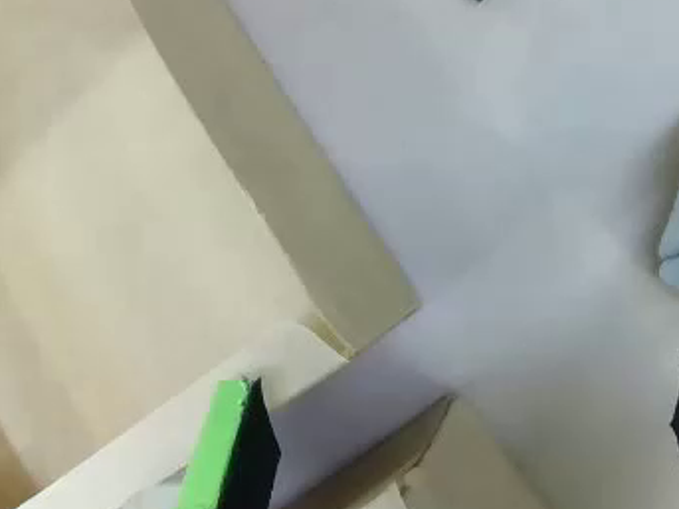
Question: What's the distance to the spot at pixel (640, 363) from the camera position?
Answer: The spot at pixel (640, 363) sits about 22.6 centimetres away.

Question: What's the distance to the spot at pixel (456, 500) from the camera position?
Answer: The spot at pixel (456, 500) sits about 18.0 centimetres away.

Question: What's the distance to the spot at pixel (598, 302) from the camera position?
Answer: The spot at pixel (598, 302) sits about 23.0 centimetres away.

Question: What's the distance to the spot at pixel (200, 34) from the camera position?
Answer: The spot at pixel (200, 34) sits about 20.7 centimetres away.

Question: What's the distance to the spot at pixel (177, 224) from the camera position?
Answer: The spot at pixel (177, 224) sits about 26.6 centimetres away.

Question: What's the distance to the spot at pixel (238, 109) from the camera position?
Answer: The spot at pixel (238, 109) sits about 19.5 centimetres away.

